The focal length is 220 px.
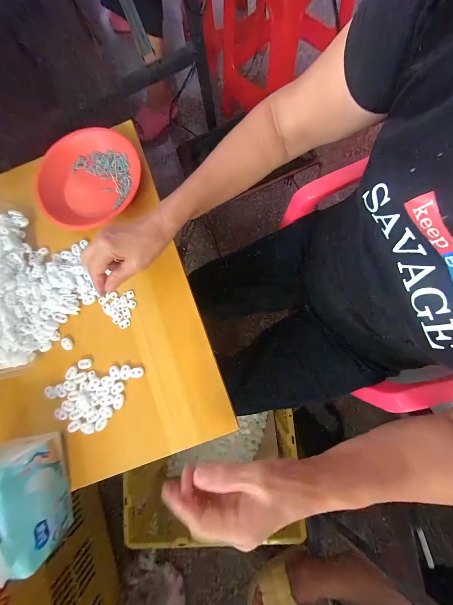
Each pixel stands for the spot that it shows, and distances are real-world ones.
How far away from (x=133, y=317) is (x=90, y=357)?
0.305ft

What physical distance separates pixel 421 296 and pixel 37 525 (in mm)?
538

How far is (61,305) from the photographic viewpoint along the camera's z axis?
1.222 feet

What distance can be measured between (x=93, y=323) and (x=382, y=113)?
18.82 inches

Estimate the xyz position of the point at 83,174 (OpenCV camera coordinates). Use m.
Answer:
(-0.276, -0.247, 0.413)

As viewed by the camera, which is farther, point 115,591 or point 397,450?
point 115,591

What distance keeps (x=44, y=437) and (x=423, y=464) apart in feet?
1.671

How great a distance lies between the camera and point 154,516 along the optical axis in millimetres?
602

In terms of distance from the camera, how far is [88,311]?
1.233ft

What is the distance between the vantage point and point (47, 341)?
0.367 m

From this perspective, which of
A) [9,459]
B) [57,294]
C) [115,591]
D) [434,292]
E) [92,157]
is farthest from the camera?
[115,591]

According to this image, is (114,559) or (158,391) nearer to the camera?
(158,391)

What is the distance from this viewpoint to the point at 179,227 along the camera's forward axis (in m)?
0.299

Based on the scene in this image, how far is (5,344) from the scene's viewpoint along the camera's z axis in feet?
1.166

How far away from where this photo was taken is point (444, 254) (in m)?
0.185

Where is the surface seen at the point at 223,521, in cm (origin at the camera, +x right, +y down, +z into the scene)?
(-0.4, 20.1, 20.6)

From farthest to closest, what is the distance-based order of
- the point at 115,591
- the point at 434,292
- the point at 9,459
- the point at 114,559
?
the point at 114,559
the point at 115,591
the point at 9,459
the point at 434,292

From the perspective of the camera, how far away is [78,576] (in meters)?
0.674

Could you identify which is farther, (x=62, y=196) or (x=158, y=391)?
(x=62, y=196)

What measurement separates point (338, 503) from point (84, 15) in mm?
874

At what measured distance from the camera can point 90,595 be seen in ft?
2.139

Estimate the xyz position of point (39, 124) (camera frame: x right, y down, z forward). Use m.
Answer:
(-0.462, -0.438, 0.525)

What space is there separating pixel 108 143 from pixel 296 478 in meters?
0.578
